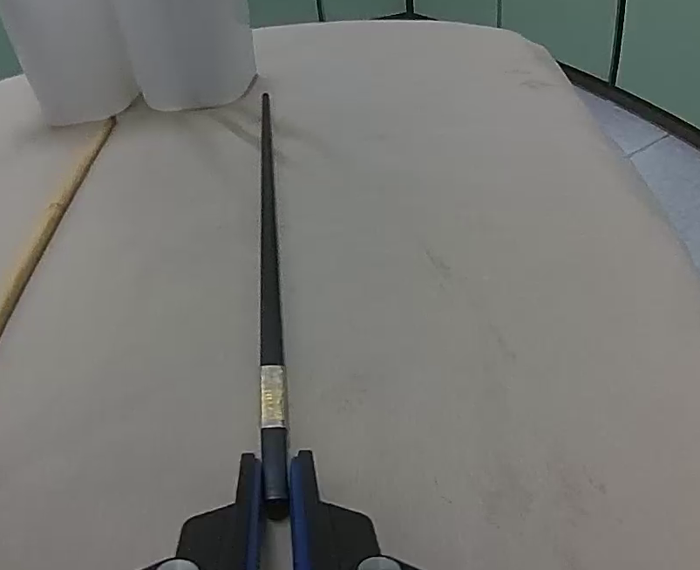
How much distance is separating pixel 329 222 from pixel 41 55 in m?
0.22

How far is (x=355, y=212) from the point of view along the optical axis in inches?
8.06

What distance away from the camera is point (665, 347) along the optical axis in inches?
5.81

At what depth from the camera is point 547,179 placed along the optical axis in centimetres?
21.6

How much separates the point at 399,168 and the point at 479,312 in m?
0.09

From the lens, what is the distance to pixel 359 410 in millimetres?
139

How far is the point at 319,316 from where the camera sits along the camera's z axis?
6.50 inches

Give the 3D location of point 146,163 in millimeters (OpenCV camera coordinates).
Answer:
(-100, -62, 250)

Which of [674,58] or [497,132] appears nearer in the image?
[497,132]

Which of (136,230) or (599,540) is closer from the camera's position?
(599,540)

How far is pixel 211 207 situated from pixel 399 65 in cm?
17.8

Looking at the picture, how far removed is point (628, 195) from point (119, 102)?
288 mm

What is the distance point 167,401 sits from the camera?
0.470 ft

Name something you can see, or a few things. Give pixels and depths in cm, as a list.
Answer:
- holder (134,6): 24.6 cm
- bamboo chopstick (21,278): 18.7 cm
- black chopstick (269,260): 18.1 cm

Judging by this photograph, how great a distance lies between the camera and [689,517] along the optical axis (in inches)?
4.23

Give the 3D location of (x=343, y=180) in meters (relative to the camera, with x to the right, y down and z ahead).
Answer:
(-0.002, -0.044, 0.222)

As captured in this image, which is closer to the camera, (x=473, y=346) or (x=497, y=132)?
(x=473, y=346)

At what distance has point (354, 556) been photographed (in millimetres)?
81
